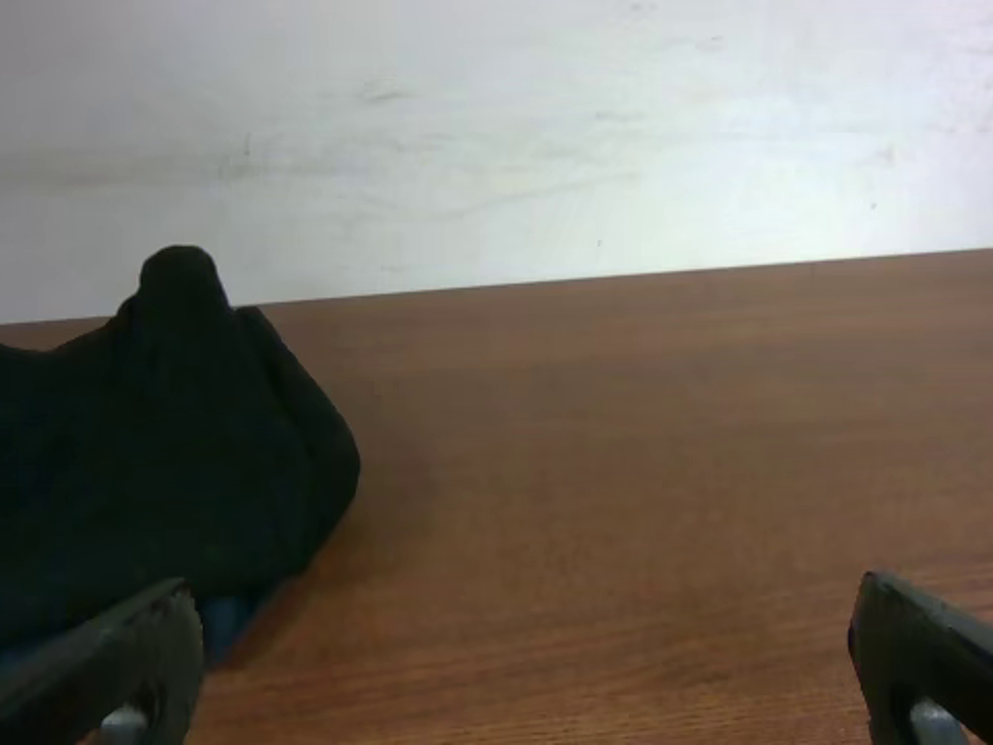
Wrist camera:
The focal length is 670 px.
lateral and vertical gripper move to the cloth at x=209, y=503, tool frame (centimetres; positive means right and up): -13.9, -10.5
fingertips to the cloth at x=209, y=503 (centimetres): 23.9
